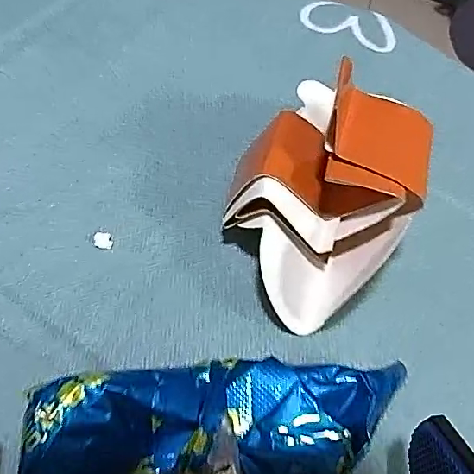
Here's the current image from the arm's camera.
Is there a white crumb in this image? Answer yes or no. yes
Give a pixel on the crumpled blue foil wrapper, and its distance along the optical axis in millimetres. (x=196, y=445), 103 millimetres
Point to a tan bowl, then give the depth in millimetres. I can't answer that: there isn't a tan bowl in the photo.
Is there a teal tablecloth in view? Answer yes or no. yes
